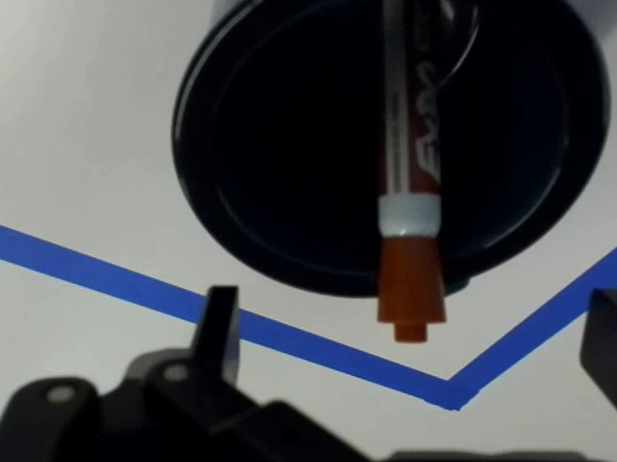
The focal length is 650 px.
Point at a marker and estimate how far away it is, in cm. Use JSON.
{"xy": [409, 281], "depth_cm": 17.1}
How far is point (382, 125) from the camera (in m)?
0.18
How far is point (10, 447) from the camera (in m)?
0.10
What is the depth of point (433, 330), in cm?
34.8
